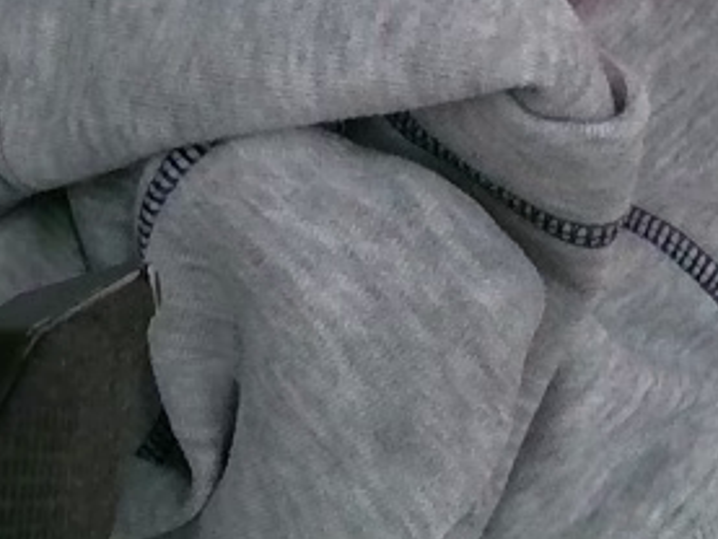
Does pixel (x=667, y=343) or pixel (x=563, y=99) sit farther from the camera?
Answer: Pixel (x=667, y=343).
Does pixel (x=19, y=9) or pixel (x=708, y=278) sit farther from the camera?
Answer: Pixel (x=708, y=278).
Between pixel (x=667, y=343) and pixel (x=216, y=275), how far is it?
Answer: 8.7 cm.
